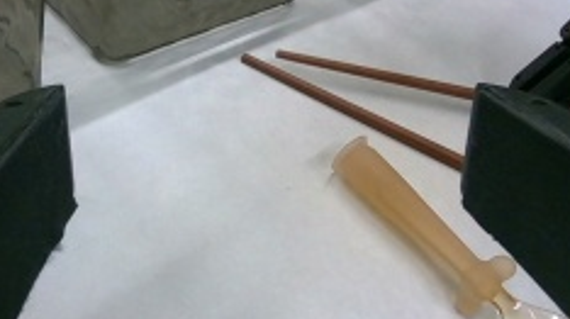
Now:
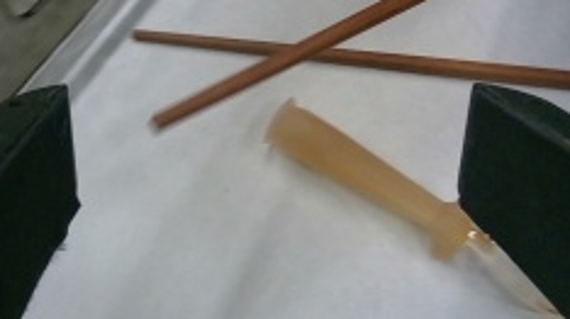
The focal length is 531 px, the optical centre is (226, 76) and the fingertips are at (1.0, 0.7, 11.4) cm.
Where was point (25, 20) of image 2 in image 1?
out of view
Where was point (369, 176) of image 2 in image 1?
[417, 219]
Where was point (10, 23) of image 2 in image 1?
out of view
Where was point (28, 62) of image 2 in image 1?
[159, 36]
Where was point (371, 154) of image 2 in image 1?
[422, 203]
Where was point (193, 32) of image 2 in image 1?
[289, 71]
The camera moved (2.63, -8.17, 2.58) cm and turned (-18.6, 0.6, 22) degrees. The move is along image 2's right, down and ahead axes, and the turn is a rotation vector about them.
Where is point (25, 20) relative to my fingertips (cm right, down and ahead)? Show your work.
Same point in image 1: out of view, so can't triangulate
Depth by eye ≈ 21.0 cm
Right of the camera = (x - centre x) * depth / focal length = (25 - 226) * 21.0 / 531 = -7.9 cm
Down from the camera = (y - centre y) * depth / focal length = (20 - 76) * 21.0 / 531 = -2.2 cm
From the fingertips = (right, down, depth) - fingertips = (-7.9, -2.2, 21.0) - (1.0, 0.7, 11.4) = (-8.9, -2.9, 9.6) cm
Between the fingers? no
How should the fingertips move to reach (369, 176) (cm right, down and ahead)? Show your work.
Same point in image 1: (417, 219)
Lens distortion: small
Without the rotation = (417, 219) rotated by (18.6, -0.6, -22) degrees = (415, -32)
Shift in y = -32 - 176 = -208 px
Pixels from centre = -32 - 76 = -108 px
Depth = (focal length * move down - pixels from centre * move ahead) / shift = (531 * (-8.17) - (-108) * 2.58) / (-208) = (-4338.27 - (-278.64)) / (-208) = -4059.63 / (-208) = 19.5 cm
Right of the camera = (x - centre x) * depth / focal length = (369 - 226) * 19.5 / 531 = 5.3 cm
Down from the camera = (y - centre y) * depth / focal length = (176 - 76) * 19.5 / 531 = 3.7 cm
From the fingertips = (right, down, depth) - fingertips = (5.3, 3.7, 19.5) - (1.0, 0.7, 11.4) = (4.3, 3.0, 8.1) cm
Between the fingers? no
